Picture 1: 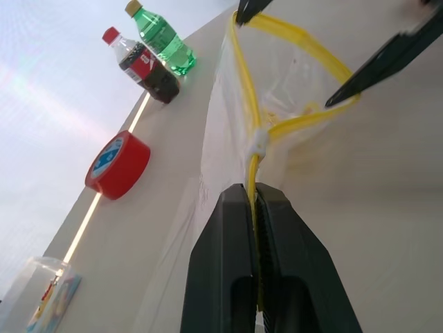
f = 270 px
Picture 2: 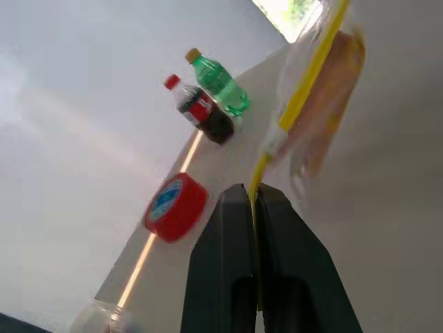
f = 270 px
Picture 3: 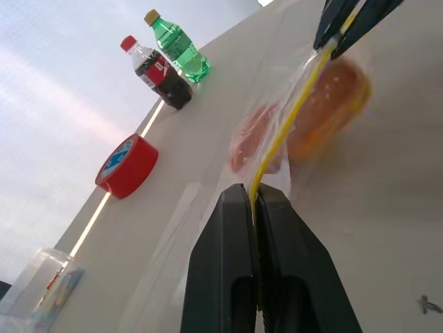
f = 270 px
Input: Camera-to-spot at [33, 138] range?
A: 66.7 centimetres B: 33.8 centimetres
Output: A: 66.7 centimetres
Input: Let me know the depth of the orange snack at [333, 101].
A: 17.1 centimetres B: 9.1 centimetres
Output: A: 17.1 centimetres
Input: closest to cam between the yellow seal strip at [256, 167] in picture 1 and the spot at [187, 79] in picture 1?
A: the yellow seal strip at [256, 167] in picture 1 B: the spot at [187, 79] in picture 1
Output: A: the yellow seal strip at [256, 167] in picture 1
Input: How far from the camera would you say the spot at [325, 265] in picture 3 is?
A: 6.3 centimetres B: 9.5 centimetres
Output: A: 6.3 centimetres
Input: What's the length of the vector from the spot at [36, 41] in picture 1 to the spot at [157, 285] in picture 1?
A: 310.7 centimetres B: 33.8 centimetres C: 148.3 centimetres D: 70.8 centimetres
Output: D: 70.8 centimetres
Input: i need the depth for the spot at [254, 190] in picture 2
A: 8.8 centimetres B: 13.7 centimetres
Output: A: 8.8 centimetres
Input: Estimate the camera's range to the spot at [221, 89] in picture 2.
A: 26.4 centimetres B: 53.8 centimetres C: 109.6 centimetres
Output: B: 53.8 centimetres
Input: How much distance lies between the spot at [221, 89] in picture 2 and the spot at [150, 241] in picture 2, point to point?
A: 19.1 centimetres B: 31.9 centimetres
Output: B: 31.9 centimetres
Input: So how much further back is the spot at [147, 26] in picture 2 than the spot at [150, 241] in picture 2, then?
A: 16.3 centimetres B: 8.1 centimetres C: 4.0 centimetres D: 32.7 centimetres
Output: D: 32.7 centimetres
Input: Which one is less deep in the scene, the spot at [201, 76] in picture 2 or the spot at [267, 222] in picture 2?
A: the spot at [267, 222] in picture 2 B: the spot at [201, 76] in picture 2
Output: A: the spot at [267, 222] in picture 2
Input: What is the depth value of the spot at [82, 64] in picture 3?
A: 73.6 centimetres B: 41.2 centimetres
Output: A: 73.6 centimetres
